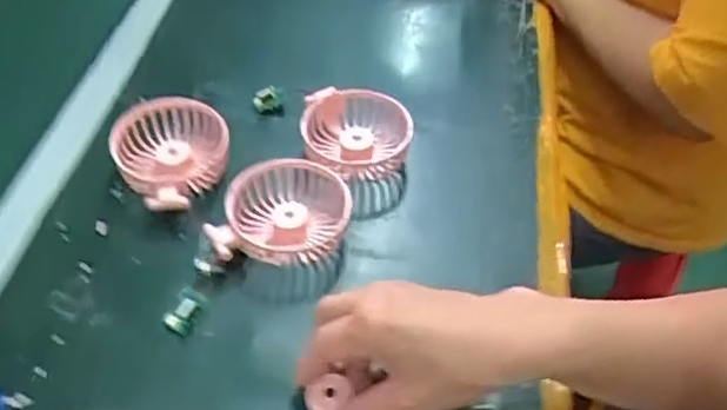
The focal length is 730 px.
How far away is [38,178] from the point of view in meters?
1.497

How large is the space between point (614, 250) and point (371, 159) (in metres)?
0.429

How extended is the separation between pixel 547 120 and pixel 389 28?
439 millimetres

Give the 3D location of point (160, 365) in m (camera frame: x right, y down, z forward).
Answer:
(-0.131, 0.104, 0.470)

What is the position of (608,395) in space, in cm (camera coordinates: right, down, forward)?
(14.0, 10.8, 41.5)

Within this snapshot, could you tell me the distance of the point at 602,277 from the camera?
3.053 feet

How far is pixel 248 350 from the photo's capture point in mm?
488

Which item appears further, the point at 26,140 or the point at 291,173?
the point at 26,140

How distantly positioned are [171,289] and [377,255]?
0.150m

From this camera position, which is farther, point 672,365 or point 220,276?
point 220,276

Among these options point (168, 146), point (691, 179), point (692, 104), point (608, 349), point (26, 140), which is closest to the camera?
point (608, 349)

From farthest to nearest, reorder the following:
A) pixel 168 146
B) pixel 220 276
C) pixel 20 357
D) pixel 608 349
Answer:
pixel 168 146
pixel 220 276
pixel 20 357
pixel 608 349

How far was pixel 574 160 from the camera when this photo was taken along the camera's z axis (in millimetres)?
804

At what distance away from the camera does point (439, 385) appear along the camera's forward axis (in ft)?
1.306

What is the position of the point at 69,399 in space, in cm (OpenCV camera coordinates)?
(-18.4, 12.2, 45.7)

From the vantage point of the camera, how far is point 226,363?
1.567ft

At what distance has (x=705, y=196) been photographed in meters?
0.748

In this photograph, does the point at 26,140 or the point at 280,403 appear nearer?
the point at 280,403

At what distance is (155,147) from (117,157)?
0.037 m

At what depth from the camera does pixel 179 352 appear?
477mm

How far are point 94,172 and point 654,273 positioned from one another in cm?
78.1

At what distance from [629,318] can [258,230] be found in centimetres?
26.5

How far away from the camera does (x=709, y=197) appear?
753mm
